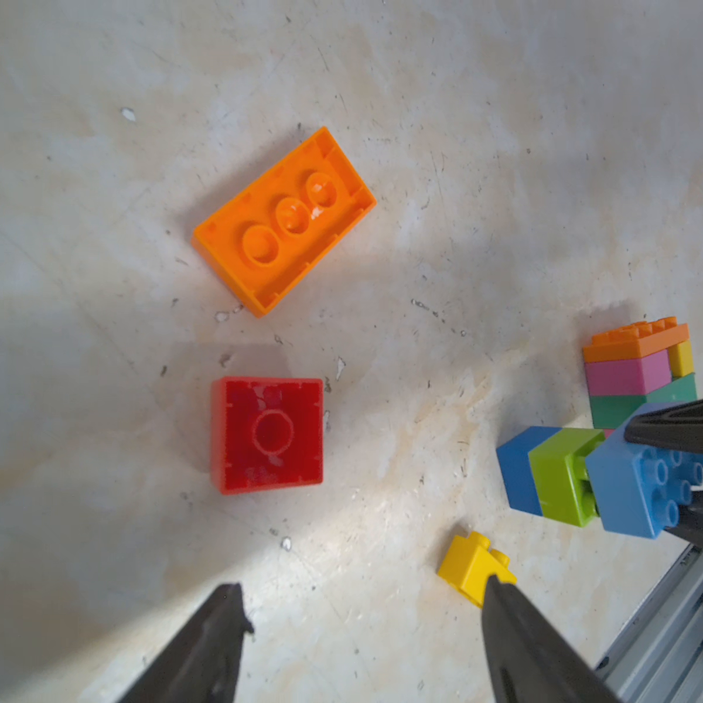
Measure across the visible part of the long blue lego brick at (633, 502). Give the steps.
True size ≈ 3.5 cm
Edges: (622, 533), (654, 447)
Size in pixels = √((654 - 622)² + (533 - 447)²) = 92 px
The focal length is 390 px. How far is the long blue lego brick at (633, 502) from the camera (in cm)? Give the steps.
Distance = focal length × true size / size in pixels = 390 × 3.5 / 92 = 14.8 cm
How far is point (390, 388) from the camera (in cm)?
16.6
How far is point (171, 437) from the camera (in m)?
0.124
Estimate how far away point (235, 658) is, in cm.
8.6
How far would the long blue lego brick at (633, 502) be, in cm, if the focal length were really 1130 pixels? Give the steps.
Distance = focal length × true size / size in pixels = 1130 × 3.5 / 92 = 43.0 cm
